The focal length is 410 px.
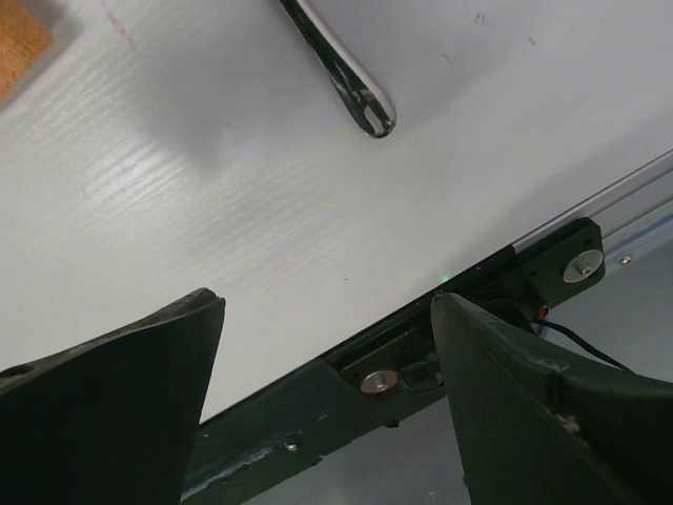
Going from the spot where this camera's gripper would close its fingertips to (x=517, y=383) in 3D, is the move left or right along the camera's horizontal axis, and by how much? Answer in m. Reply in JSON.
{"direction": "right", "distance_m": 0.040}

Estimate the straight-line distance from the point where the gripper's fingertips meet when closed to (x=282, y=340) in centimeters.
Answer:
12.2

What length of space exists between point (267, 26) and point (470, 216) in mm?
146

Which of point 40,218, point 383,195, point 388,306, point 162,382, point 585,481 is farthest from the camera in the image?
point 388,306

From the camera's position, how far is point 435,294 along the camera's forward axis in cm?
27.3

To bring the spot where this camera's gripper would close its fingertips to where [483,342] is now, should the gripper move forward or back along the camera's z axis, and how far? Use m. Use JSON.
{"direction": "back", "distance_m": 0.047}

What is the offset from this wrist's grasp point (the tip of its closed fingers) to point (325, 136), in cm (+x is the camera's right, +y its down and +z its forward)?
(-0.1, -6.8, 3.2)

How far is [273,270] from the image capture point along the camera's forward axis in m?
0.223

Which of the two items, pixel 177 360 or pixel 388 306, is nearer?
pixel 177 360

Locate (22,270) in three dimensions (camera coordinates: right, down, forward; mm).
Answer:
(-140, 10, 183)

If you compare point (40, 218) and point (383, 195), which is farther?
point (383, 195)

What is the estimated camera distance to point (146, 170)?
6.71 inches

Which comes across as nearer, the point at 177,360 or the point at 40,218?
the point at 177,360

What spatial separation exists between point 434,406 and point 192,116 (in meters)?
0.323

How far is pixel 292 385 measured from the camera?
29.5 centimetres

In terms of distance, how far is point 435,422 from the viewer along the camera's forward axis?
38.7 cm

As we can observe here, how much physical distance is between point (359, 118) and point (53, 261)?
0.496ft

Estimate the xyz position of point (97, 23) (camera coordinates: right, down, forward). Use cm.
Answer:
(-7.8, -7.5, 13.5)

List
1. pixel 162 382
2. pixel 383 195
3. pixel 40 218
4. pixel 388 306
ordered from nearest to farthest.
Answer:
1. pixel 162 382
2. pixel 40 218
3. pixel 383 195
4. pixel 388 306

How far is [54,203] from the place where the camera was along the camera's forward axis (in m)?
0.168

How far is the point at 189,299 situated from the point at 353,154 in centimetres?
10.1

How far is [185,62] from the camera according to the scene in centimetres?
14.9

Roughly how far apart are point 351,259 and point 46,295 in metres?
0.152

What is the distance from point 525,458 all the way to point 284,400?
0.245 metres

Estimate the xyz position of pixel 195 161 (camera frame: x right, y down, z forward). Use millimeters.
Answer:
(-58, -37, 173)

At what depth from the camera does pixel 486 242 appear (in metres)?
0.251

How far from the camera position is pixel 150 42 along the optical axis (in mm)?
142
